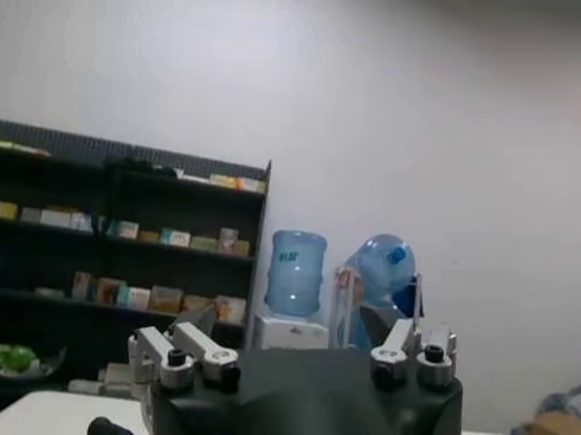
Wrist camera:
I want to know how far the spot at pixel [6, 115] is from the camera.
Approximately 1970 mm.
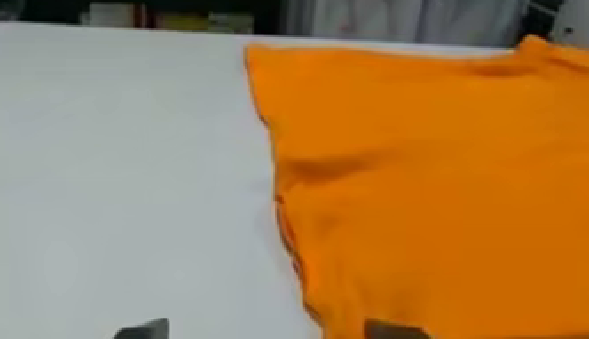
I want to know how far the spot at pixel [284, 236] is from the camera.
Approximately 306 mm.
